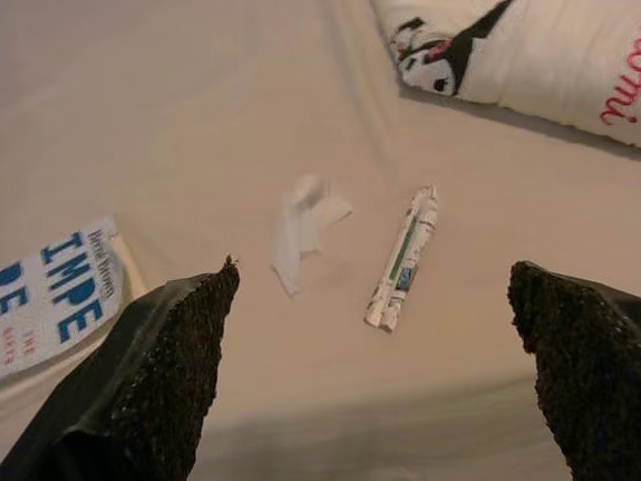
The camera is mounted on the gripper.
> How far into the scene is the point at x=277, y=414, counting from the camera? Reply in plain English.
Maybe 356mm.
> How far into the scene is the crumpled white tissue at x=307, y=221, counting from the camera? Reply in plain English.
Maybe 432mm.
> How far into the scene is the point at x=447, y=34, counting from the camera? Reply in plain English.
Maybe 493mm.
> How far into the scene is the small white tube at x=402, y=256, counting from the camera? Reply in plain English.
Maybe 395mm.
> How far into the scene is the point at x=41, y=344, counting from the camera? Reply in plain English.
Maybe 373mm.
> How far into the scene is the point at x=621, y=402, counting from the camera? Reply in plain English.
Maybe 67mm.
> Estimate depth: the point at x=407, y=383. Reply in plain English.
Somewhere near 352mm.
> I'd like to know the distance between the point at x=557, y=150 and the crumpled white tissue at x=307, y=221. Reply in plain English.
About 263mm apart.
